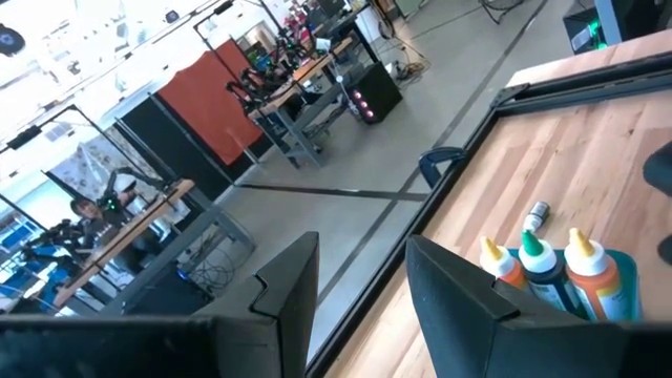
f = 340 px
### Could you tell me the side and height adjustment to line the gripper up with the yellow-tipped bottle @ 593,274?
Right: 19.5 cm and down: 10.0 cm.

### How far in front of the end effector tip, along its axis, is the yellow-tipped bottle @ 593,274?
13.6 cm.

